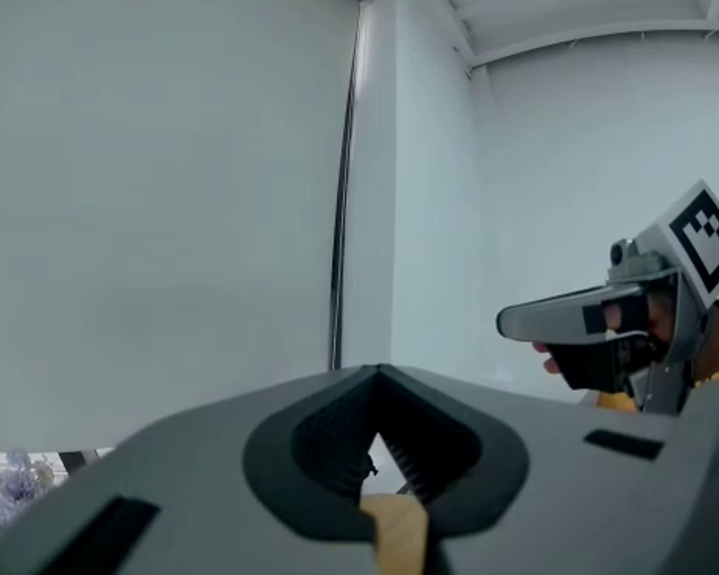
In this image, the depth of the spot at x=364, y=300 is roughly 79.4 cm.
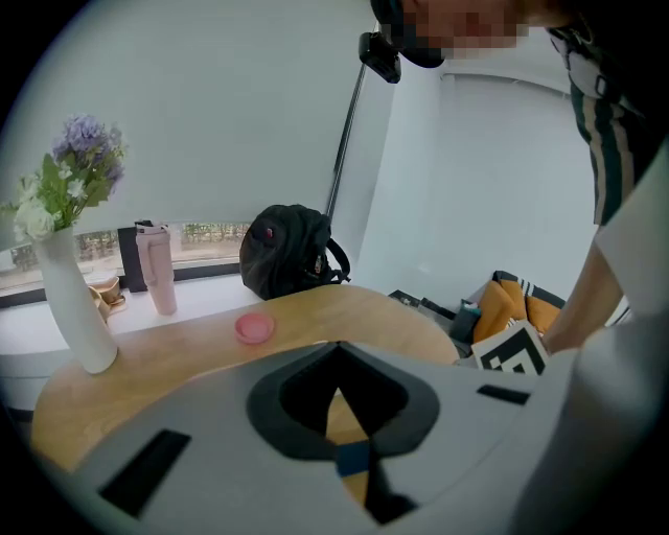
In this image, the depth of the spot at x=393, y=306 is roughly 52.8 cm.
